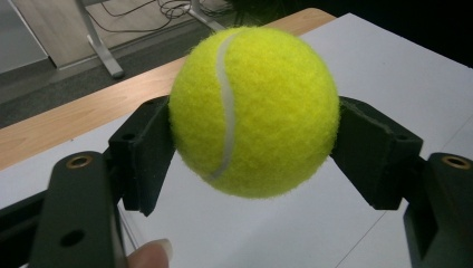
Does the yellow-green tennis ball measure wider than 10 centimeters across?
no
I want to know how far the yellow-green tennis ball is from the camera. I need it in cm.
8.0 centimeters, roughly.
